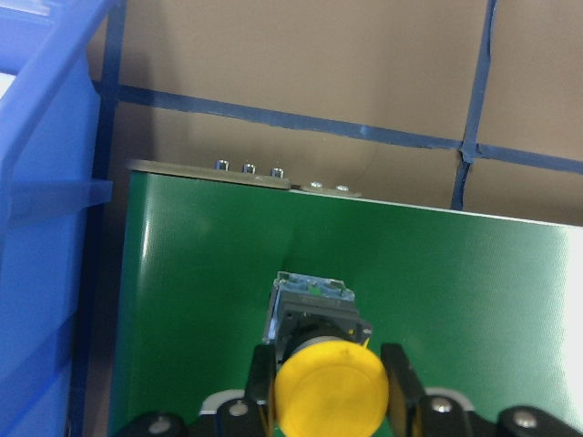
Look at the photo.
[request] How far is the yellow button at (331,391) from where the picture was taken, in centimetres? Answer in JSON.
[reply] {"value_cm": 12.7}
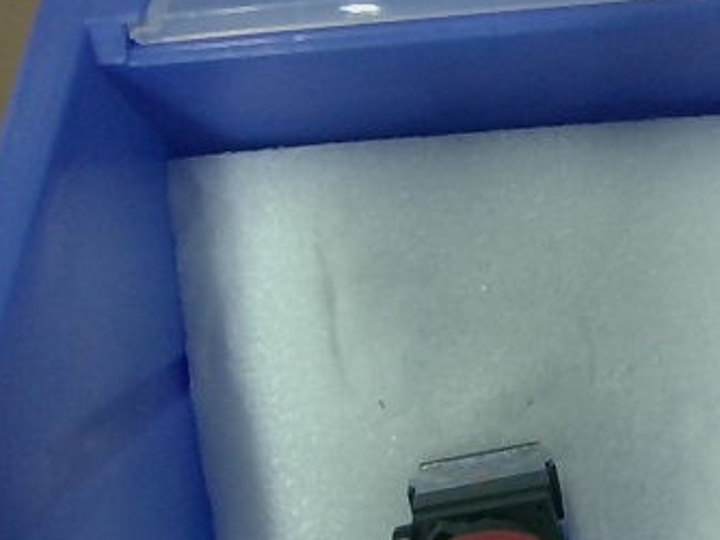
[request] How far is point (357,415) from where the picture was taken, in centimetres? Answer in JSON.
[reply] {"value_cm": 26.3}
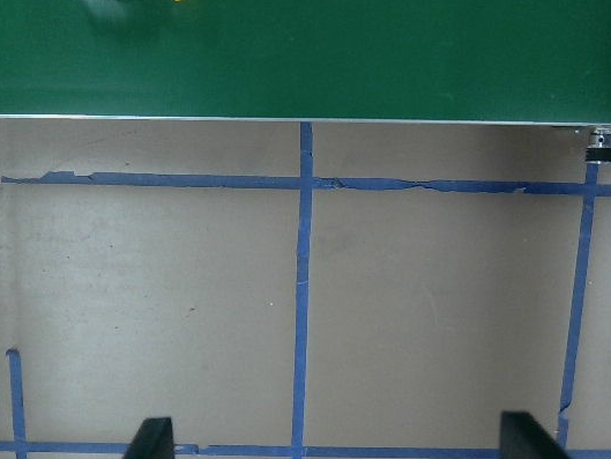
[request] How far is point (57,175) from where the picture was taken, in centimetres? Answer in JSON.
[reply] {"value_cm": 43.7}
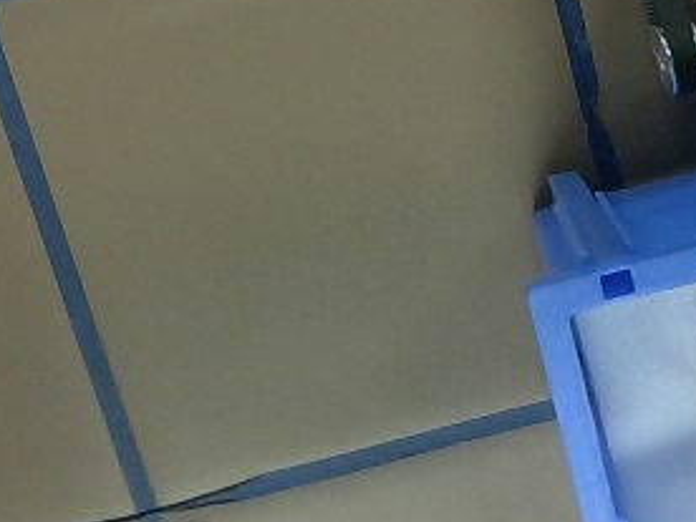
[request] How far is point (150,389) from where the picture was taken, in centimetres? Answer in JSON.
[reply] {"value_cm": 54.4}
